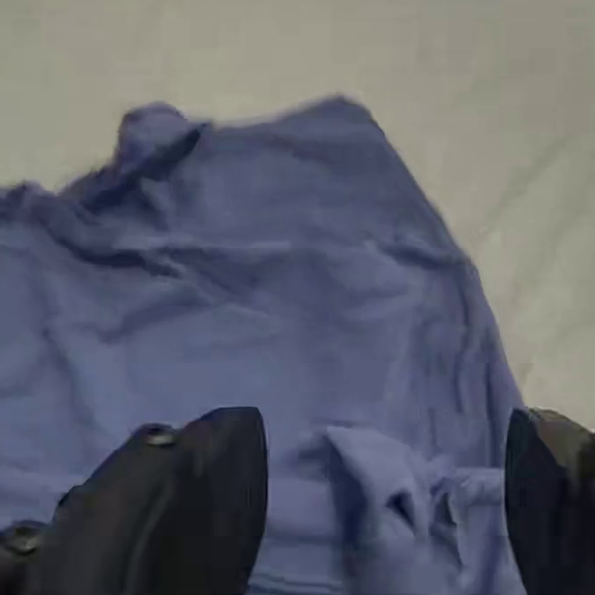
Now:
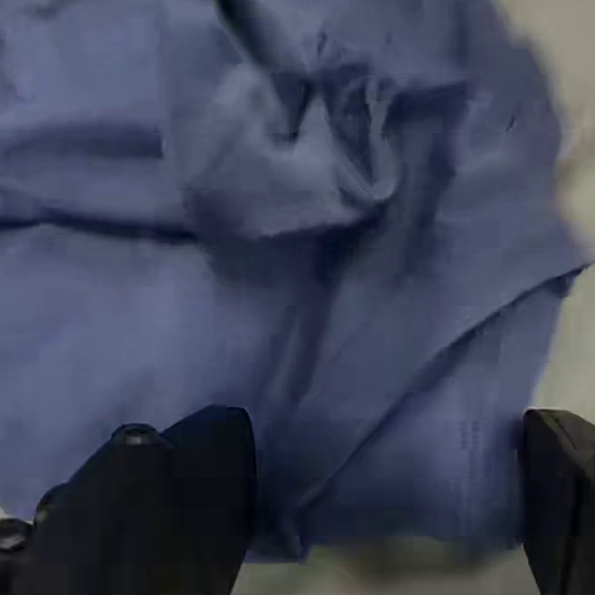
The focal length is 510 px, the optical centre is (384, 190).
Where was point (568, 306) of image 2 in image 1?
out of view
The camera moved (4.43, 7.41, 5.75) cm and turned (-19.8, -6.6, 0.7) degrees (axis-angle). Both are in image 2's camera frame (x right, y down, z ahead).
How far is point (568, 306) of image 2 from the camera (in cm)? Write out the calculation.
Match in image 1: out of view, so can't triangulate
Estimated depth ≈ 12.8 cm
